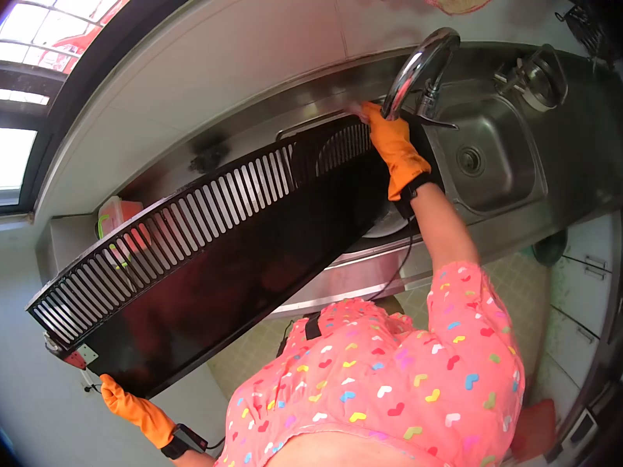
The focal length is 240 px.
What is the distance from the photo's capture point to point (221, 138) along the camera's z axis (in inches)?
22.69

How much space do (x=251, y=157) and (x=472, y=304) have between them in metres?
0.353

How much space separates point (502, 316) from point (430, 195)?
0.232 meters

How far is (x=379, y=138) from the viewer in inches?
16.24

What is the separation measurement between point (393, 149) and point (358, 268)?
294 mm

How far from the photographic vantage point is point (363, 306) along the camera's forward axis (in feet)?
1.739

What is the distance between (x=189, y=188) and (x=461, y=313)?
36.7 cm

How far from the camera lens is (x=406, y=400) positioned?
159mm

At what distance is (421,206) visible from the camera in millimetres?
375

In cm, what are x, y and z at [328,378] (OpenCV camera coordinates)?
(1.9, 15.9, 22.7)

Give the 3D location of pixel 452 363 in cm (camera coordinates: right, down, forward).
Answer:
(12.6, 11.5, 16.2)

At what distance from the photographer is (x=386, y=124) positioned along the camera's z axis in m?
0.398

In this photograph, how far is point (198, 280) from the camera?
473 millimetres

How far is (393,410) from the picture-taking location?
15.7cm

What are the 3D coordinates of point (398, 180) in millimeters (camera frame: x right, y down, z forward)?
(154, -93, 396)

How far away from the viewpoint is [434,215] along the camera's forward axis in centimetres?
34.6
